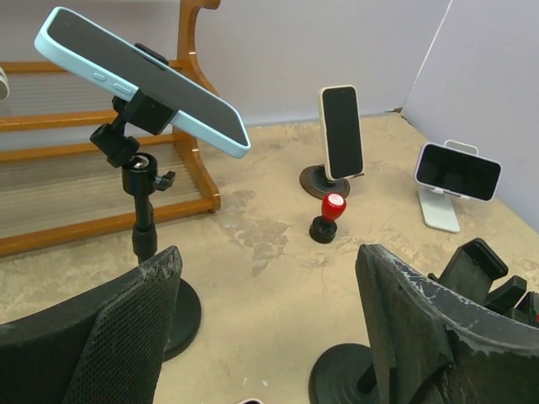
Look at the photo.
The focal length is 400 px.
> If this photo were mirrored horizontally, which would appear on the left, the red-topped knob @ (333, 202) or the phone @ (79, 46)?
the red-topped knob
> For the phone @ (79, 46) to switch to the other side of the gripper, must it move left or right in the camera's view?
right
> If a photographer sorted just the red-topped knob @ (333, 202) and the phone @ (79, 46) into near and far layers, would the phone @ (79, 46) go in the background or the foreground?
the foreground
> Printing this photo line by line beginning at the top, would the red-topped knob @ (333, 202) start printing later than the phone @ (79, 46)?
yes
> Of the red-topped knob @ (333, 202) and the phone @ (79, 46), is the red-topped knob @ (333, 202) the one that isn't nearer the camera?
yes
